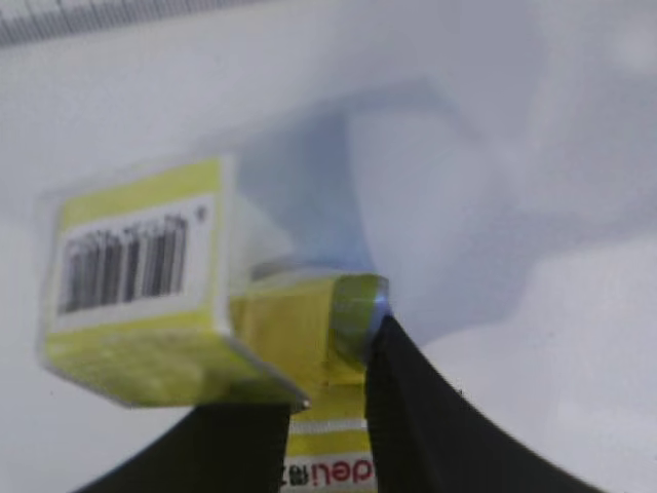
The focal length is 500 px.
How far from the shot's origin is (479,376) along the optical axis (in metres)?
0.126

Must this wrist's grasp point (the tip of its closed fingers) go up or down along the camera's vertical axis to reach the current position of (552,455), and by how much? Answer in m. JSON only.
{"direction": "down", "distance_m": 0.036}

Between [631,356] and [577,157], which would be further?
[631,356]

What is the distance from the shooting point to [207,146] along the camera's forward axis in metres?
0.100

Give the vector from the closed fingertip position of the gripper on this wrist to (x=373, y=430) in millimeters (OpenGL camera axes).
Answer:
(10, -18, 13)

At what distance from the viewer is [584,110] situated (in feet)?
0.303

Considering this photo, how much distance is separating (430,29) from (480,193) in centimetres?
3.3

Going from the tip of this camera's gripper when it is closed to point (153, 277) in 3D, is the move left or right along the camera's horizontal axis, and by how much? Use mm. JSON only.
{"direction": "left", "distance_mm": 23}

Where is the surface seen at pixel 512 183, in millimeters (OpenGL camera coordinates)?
(36, 9, -100)

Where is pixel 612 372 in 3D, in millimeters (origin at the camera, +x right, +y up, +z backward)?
(68, -35, -122)

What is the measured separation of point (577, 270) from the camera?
109 millimetres

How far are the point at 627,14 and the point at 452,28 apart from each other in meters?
0.029

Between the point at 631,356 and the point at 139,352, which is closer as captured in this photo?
the point at 139,352

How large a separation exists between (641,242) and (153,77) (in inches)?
4.03

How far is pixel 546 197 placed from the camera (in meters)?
0.101

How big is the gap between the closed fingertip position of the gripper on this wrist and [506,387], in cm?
4.8

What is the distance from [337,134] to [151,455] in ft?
0.204

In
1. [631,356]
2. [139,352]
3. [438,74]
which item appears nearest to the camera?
[139,352]

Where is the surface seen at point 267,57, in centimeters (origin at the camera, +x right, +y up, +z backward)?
(-1.1, 3.1, -9.1)

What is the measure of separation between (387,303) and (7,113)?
87mm

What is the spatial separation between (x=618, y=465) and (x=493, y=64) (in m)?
0.117

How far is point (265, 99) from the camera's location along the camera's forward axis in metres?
0.095

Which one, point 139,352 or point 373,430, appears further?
point 373,430

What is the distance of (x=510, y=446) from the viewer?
6.9 cm

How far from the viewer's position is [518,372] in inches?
4.89

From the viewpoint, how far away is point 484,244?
107mm

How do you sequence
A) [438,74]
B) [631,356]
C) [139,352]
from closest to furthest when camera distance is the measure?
[139,352]
[438,74]
[631,356]
